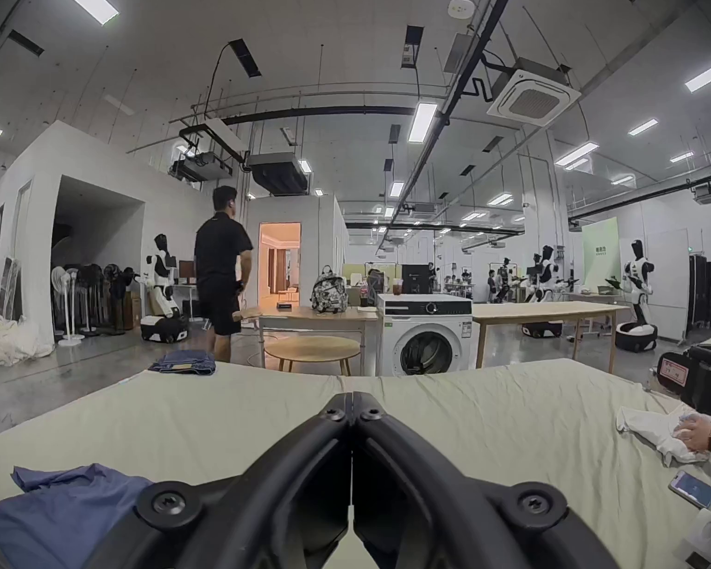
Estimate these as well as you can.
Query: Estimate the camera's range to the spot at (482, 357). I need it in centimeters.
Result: 164.4 cm
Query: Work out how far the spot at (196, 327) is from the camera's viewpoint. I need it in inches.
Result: 166.5 in
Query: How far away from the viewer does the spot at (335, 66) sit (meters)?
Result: 4.048 m
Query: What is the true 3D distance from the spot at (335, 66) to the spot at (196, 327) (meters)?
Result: 5.741 m
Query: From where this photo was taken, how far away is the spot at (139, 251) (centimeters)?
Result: 370.5 cm
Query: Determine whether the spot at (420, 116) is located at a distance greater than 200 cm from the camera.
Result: yes
